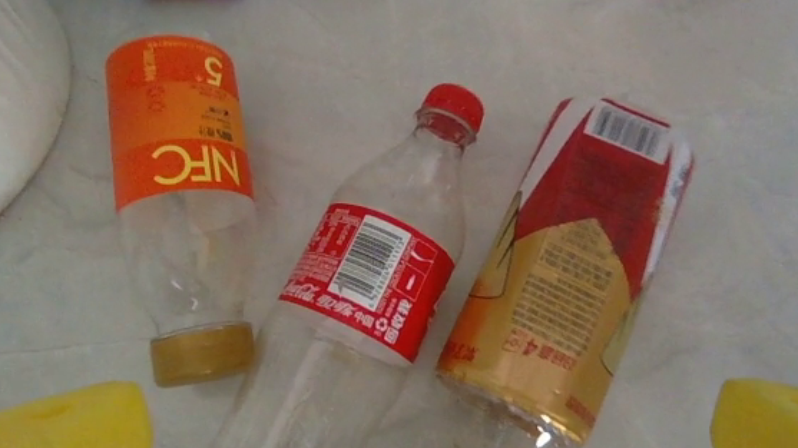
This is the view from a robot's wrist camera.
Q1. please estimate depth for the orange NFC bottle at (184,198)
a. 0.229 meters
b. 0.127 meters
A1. a

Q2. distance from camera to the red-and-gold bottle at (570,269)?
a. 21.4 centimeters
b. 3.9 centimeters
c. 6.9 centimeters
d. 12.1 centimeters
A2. a

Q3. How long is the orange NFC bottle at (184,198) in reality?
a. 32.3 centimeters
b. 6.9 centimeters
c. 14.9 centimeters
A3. c

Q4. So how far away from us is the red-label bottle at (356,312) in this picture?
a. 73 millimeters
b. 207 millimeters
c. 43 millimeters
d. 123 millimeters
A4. b

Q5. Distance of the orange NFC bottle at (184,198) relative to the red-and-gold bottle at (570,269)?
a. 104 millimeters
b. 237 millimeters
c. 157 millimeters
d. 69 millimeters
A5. c

